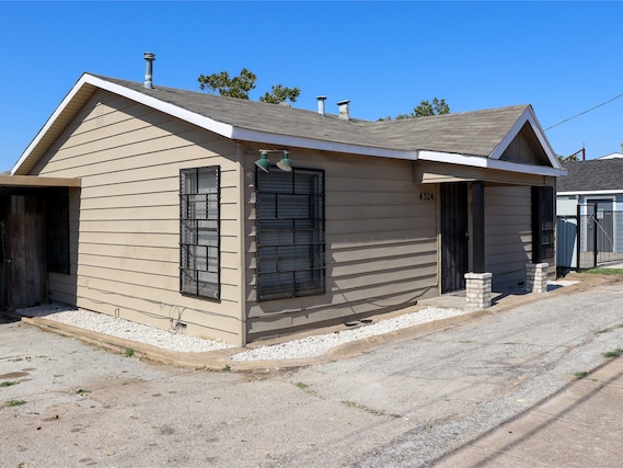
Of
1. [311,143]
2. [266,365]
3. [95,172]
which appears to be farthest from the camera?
[95,172]

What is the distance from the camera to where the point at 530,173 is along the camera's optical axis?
11.5 meters

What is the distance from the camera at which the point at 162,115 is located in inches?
369

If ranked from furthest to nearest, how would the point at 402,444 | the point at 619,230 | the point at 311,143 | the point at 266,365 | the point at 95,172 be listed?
the point at 619,230 > the point at 95,172 > the point at 311,143 > the point at 266,365 > the point at 402,444

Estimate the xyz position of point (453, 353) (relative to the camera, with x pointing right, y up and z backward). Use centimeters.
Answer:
(182, -153, -729)

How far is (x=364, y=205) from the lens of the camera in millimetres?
9615

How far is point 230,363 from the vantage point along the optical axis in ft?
23.2

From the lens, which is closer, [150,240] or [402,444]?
[402,444]

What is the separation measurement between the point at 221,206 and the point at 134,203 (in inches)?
112

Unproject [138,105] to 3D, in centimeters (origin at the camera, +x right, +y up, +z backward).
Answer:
(-303, 225, -1001)

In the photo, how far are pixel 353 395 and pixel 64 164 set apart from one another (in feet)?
31.4

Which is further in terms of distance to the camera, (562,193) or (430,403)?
(562,193)

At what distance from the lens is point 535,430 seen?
4.64 metres

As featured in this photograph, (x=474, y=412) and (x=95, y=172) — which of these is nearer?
(x=474, y=412)

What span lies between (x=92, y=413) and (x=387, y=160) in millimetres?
6490

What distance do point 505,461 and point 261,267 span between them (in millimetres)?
4682

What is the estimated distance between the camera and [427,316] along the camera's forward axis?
32.2 feet

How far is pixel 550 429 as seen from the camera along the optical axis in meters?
4.65

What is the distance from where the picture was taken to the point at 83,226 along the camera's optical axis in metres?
11.9

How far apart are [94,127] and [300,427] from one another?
28.4 feet

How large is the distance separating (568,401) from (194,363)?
4308 millimetres

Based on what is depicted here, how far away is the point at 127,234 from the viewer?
414 inches

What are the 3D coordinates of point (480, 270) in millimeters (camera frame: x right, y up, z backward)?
(3018, -646, -10194)
